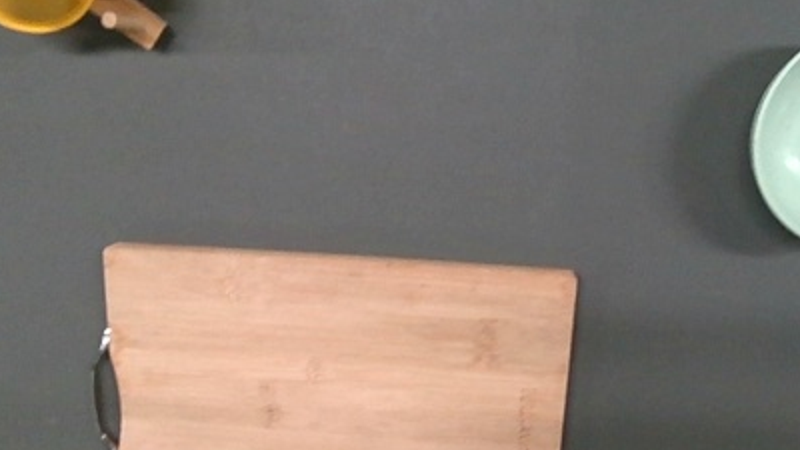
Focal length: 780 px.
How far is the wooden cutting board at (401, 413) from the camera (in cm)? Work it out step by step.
Physical size ≈ 32.2 cm
Edge pixels: (121, 395), (560, 424)
Size in the image = √((560 - 121)² + (424 - 395)²) = 440 px
Distance = focal length · physical size / size in the image = 780 · 32.2 / 440 = 57.1 cm
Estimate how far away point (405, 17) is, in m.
0.499
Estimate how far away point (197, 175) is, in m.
0.533
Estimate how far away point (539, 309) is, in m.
0.534
